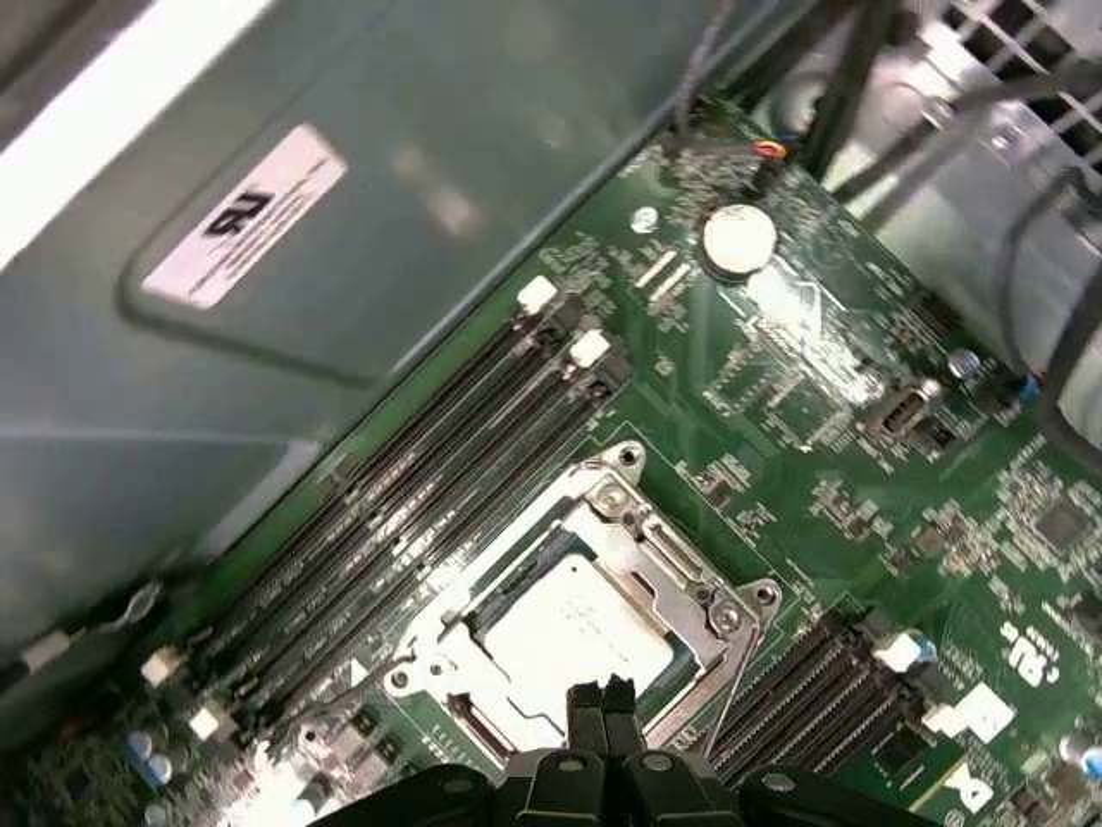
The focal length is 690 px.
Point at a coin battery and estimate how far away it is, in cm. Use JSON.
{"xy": [739, 242], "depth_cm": 19.4}
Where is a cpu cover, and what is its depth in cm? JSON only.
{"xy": [663, 559], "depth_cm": 19.2}
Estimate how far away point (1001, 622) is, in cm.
19.2
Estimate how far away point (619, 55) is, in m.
0.147
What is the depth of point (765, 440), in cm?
19.8
